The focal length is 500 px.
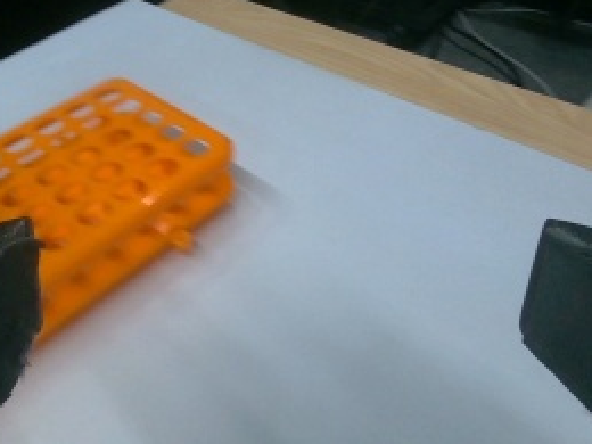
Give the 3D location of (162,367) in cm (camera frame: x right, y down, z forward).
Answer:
(-6.5, 7.1, 23.7)

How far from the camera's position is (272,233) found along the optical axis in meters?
0.297

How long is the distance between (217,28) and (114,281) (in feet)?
1.173

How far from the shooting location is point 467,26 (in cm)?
176.2

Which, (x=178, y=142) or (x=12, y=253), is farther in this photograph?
(x=178, y=142)

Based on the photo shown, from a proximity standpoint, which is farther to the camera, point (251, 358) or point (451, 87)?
point (451, 87)

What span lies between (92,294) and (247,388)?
0.303ft

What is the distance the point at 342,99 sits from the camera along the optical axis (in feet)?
1.279

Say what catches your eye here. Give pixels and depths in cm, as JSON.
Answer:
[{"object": "orange rack", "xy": [33, 196], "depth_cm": 24.9}]

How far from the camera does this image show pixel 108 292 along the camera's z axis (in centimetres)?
26.6

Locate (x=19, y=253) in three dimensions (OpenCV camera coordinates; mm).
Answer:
(-42, 5, 71)

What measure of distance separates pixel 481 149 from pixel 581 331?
0.937ft

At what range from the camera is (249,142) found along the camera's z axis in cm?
35.6

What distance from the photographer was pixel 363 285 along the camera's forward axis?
10.71 inches

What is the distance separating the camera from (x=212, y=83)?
0.410m

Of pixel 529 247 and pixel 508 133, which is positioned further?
pixel 508 133

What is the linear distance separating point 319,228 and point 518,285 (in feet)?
0.352

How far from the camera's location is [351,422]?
223mm
